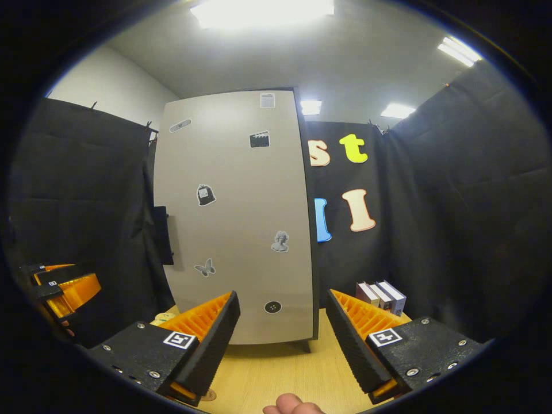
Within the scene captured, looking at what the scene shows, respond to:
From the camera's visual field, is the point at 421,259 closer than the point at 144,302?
No

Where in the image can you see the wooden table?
(280, 368)

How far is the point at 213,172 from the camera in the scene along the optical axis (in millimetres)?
311

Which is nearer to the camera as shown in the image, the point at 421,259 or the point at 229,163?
the point at 229,163

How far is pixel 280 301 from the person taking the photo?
0.317 metres

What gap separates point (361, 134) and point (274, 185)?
48.47 inches

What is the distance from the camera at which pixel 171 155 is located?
301mm

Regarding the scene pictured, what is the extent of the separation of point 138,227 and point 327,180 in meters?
1.061

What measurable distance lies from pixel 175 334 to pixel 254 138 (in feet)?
1.126

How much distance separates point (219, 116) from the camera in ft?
1.035

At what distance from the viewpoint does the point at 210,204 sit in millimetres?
308

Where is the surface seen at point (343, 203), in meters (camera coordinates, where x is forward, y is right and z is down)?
(0.982, 0.378, -0.025)

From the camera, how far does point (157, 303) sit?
64.0cm

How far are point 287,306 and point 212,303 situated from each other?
261mm

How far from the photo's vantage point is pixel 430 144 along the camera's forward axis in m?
0.668

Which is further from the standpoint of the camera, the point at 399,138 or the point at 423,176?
the point at 399,138

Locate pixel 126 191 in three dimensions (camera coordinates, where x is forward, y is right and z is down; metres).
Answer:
(0.669, -0.727, -0.090)

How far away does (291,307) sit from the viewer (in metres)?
0.319
